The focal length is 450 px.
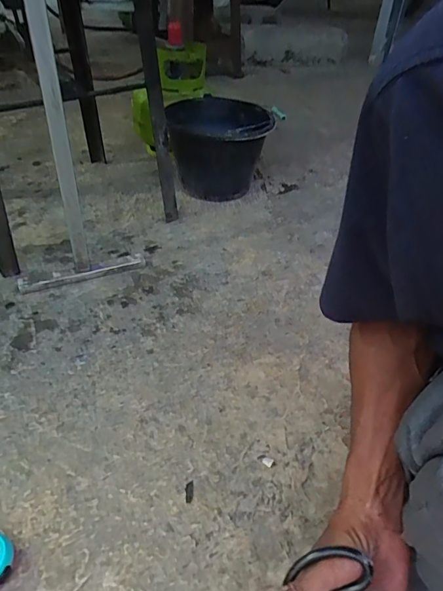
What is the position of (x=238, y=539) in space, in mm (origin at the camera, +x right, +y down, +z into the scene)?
(20, 297, 543)

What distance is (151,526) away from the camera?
55.0cm

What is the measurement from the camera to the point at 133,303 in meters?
0.846

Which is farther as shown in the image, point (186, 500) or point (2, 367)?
point (2, 367)

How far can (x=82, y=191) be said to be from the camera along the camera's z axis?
113.7 cm

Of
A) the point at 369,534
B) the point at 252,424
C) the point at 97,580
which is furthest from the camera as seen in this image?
the point at 252,424

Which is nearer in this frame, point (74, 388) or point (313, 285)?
point (74, 388)

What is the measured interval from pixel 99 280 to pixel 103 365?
0.217m

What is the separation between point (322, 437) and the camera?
2.123ft

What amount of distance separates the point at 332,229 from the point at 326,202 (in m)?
0.134

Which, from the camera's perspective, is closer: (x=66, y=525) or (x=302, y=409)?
(x=66, y=525)

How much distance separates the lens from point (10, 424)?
646 mm

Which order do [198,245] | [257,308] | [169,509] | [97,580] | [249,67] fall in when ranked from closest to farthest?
[97,580], [169,509], [257,308], [198,245], [249,67]

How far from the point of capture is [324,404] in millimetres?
684

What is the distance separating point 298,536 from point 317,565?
0.168 metres

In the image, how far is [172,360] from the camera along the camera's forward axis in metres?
0.740

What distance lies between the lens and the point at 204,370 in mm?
729

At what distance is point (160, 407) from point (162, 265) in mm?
348

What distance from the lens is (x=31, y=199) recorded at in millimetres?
1093

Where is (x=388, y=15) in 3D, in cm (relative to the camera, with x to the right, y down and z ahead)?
(68.1, -114.5, 182.0)

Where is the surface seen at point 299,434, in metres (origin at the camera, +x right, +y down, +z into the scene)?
(0.113, 0.203, 0.649)

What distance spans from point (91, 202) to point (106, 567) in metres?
0.826

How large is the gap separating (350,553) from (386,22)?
205.3 cm
